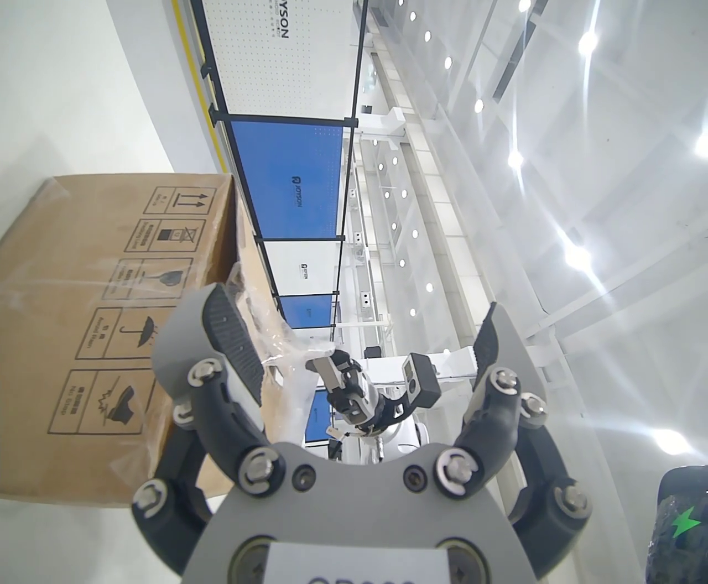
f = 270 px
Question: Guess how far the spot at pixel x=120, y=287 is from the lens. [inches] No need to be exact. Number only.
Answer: 6

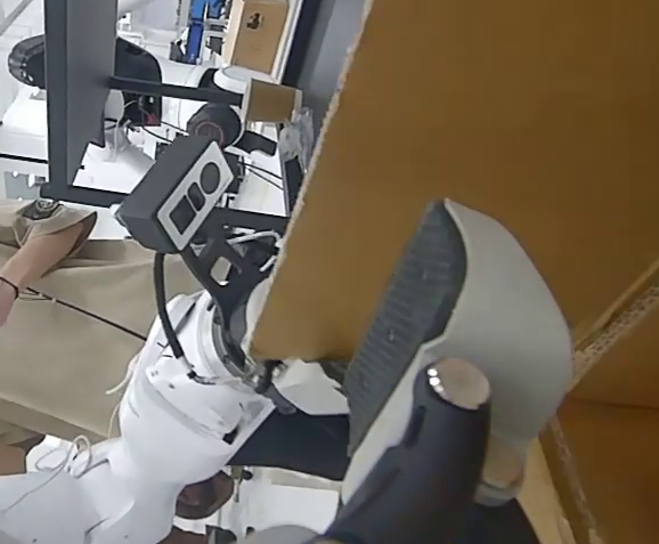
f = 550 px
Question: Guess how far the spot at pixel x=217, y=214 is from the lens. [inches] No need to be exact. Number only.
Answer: 13

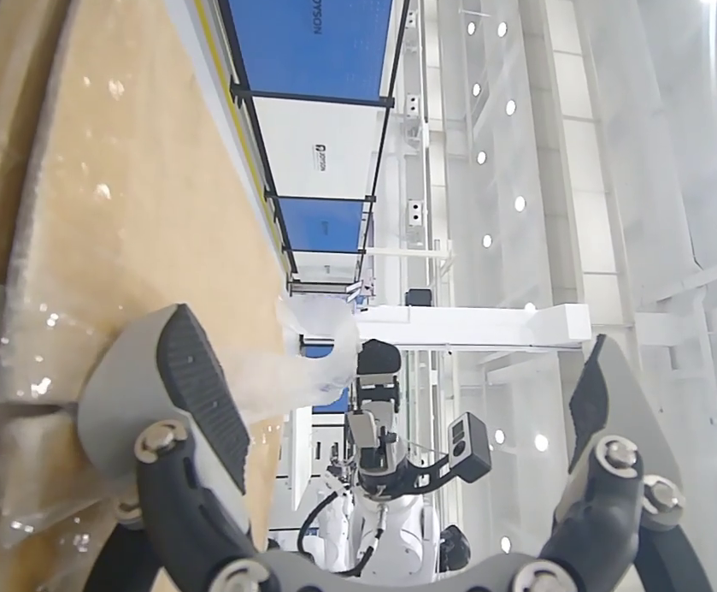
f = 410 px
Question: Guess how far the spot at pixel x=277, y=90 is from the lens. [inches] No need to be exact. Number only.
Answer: 123

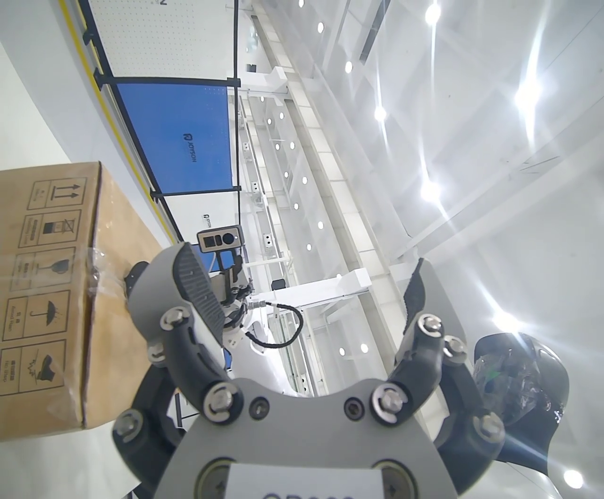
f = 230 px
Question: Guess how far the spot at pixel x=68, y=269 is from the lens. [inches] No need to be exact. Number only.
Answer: 6

